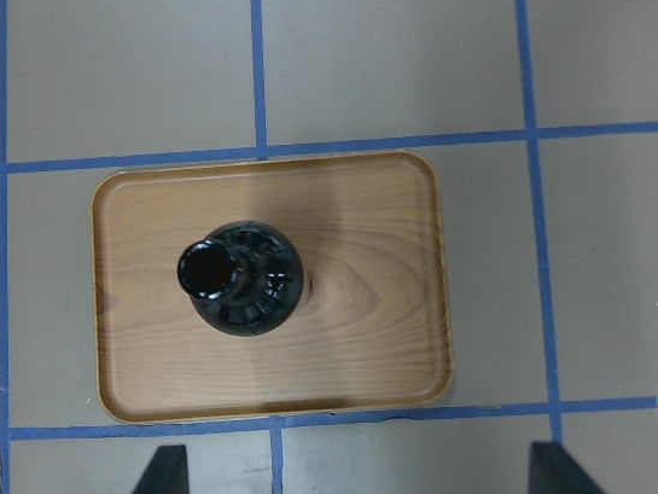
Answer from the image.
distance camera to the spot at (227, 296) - 26.3 cm.
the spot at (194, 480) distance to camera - 48.5 cm.
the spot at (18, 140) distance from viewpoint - 51.4 cm.
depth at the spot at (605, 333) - 49.3 cm.
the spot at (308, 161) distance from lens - 50.9 cm.
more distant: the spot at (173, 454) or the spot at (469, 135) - The spot at (469, 135).
